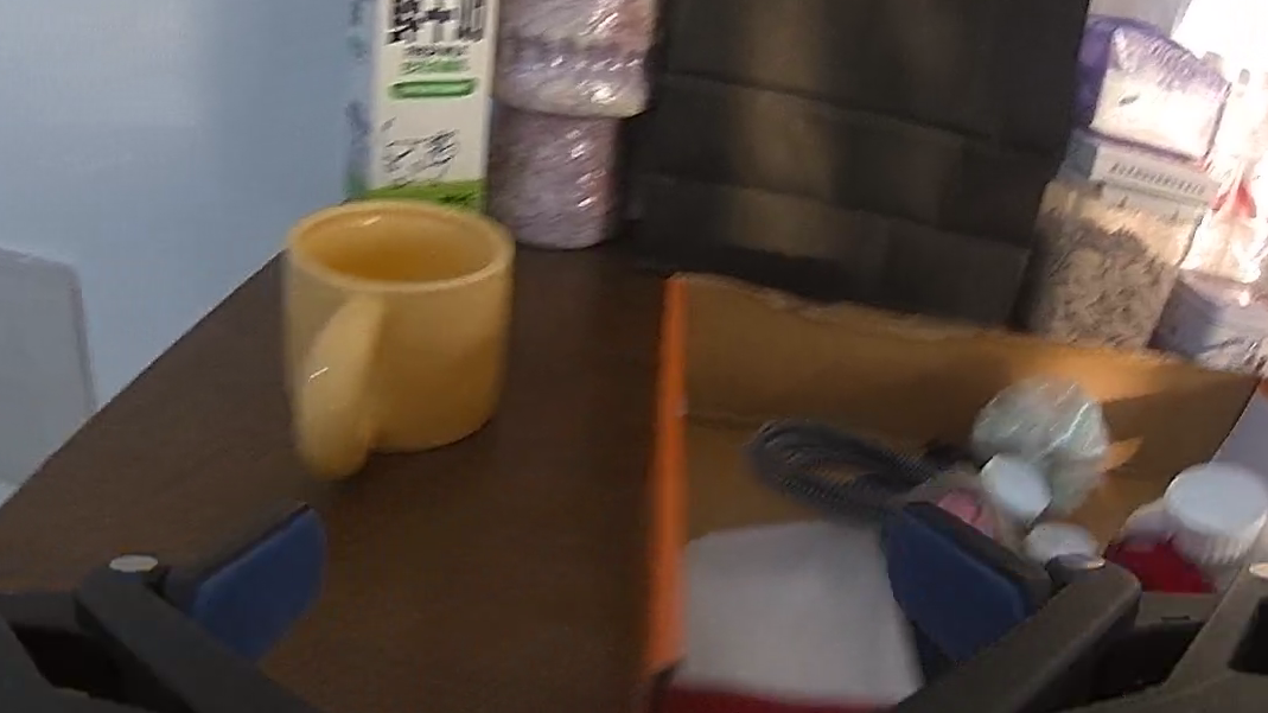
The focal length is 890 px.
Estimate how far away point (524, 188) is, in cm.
57.5
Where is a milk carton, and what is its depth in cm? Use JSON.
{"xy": [431, 36], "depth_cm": 48.3}
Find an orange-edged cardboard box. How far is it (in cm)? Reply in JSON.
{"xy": [668, 427], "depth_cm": 27.2}
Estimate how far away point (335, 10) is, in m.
0.655
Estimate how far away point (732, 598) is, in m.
0.239
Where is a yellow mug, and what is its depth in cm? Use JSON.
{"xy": [407, 332], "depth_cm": 33.2}
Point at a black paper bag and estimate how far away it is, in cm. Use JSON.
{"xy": [875, 48], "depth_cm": 51.1}
